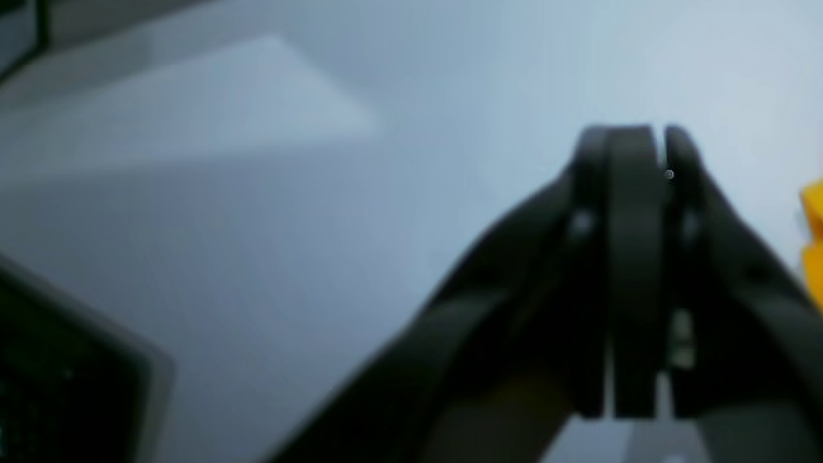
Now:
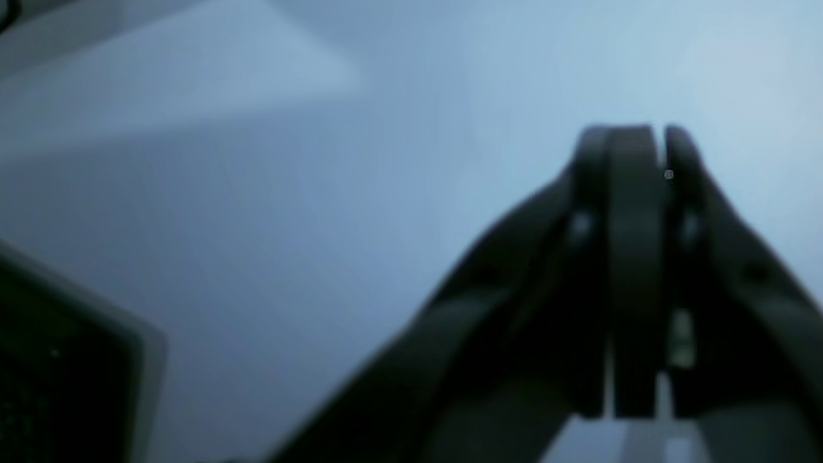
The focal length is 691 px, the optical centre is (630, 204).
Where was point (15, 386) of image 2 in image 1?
[26, 405]
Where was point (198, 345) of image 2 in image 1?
[207, 371]
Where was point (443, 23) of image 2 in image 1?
[458, 80]
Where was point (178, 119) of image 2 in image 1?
[199, 155]
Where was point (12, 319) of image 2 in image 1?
[26, 339]
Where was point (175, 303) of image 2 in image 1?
[187, 330]
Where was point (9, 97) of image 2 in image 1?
[31, 123]
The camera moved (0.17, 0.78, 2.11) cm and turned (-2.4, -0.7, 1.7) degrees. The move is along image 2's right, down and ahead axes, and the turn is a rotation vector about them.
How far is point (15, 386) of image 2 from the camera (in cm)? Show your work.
In image 1: (26, 405)
Lens distortion: too large to triangulate
Depth by eye: about 35.4 cm
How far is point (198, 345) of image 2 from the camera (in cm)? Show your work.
In image 1: (207, 371)
Lens distortion: small
With the camera's turn undone = (207, 371) rotated by (2.4, 0.7, -1.7) degrees = (227, 352)
Shift in x = 227 - 198 = 29 px
Pixels from centre = 227 - 630 = -403 px
Depth = (focal length * move right - pixels from centre * move ahead) / shift = (691 * 0.17 - (-403) * 2.11) / 29 = (117.47 - (-850.33)) / 29 = 967.8 / 29 = 33.4 cm
